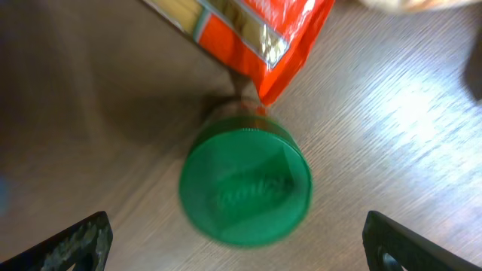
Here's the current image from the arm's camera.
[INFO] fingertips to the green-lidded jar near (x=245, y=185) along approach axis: 25 mm
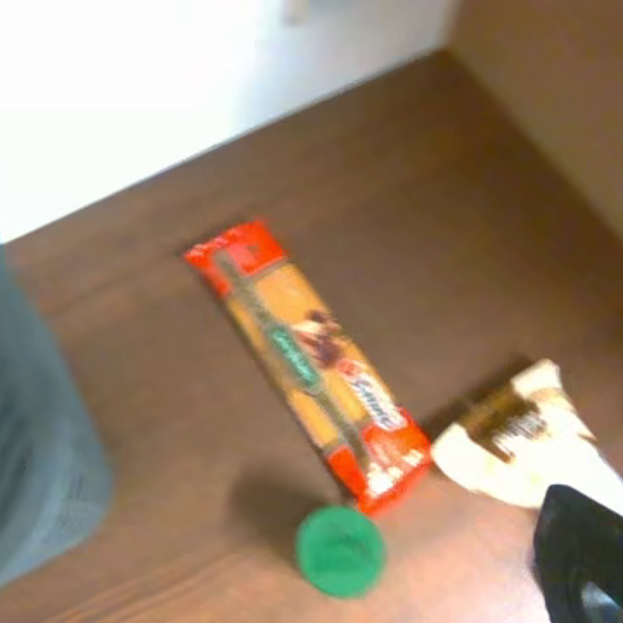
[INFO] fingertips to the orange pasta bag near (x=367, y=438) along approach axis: 338 mm
